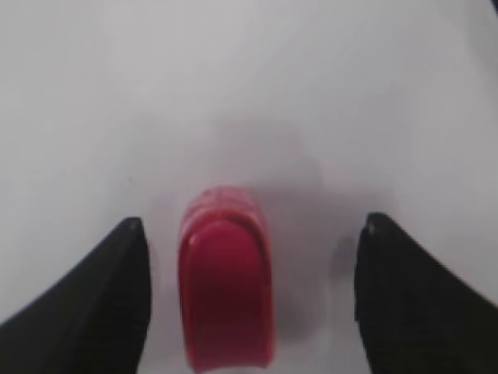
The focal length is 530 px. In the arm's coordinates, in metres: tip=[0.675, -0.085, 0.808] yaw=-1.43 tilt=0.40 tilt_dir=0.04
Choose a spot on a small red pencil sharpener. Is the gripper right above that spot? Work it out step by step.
Small red pencil sharpener: pixel (226, 292)
Spot straight below the gripper: (251, 231)
Gap right in the picture ≈ -0.006 m
Gap up in the picture ≈ -0.010 m
Picture right, in the arm's axes = (cos(yaw), sin(yaw)) = (cos(-1.43), sin(-1.43)) = (0.140, -0.990)
Picture up, in the arm's axes = (-sin(yaw), cos(yaw)) = (0.990, 0.140)
Move = gap right * picture right + gap up * picture up = -0.006 * (0.140, -0.990) + (-0.010) * (0.990, 0.140) = (-0.011, 0.005) m
New position = tip + move = (0.675, -0.085) + (-0.011, 0.005) = (0.664, -0.080) m
Distance to move = sqrt((-0.011)^2 + 0.005^2) = 0.012 m
Lined up (within 0.02 m)? 0.012 < 0.02, so yes
